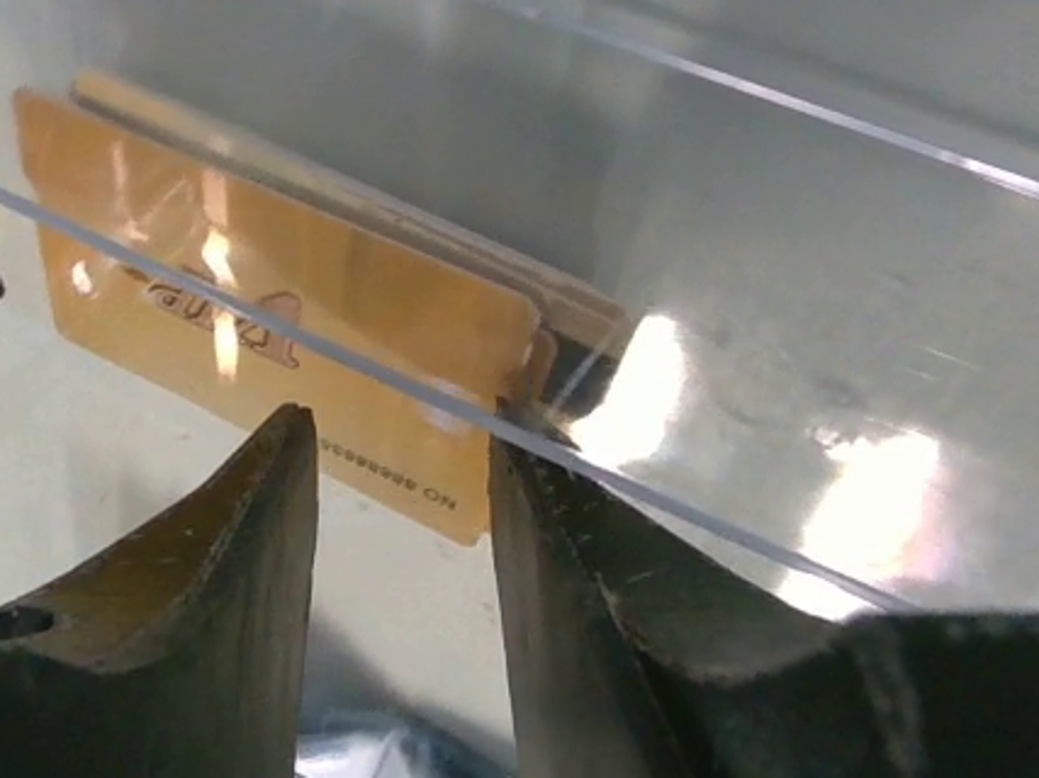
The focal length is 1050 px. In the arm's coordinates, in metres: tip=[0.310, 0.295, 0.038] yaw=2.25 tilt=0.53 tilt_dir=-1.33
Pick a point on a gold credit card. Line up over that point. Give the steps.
Gold credit card: at (341, 283)
Going straight down, the gripper lands at: (408, 412)
Error right in the image ≈ -0.010 m
Error up in the image ≈ 0.021 m
Image right, in the arm's axes = (cos(yaw), sin(yaw)) = (cos(2.25), sin(2.25)) = (-0.628, 0.778)
Image up, in the arm's axes = (-sin(yaw), cos(yaw)) = (-0.778, -0.628)
Move = error right · image right + error up · image up = -0.010 · (-0.628, 0.778) + 0.021 · (-0.778, -0.628) = (-0.010, -0.021) m
New position = tip + move = (0.310, 0.295) + (-0.010, -0.021) = (0.300, 0.274) m
Distance to move = √((-0.010)² + (-0.021)²) = 0.023 m
Lined up before the move (within 0.02 m)? 0.023 ≥ 0.02, so no
